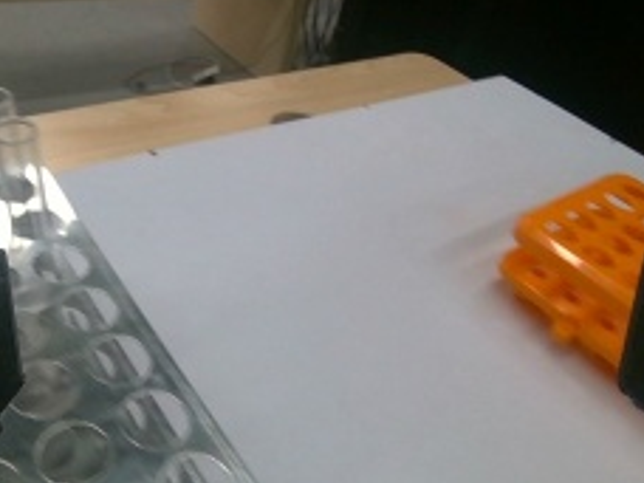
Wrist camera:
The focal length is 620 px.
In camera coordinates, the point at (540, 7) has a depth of one hundred twenty-seven centimetres.
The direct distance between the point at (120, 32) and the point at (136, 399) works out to two hundred twenty-three centimetres.
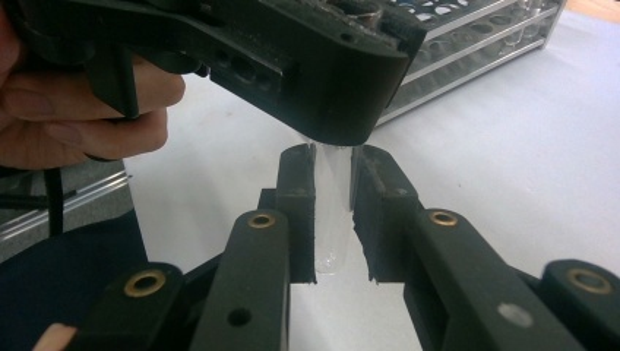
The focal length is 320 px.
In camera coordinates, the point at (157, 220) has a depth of twenty-four centimetres.
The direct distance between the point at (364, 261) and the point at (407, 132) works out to twelve centimetres.
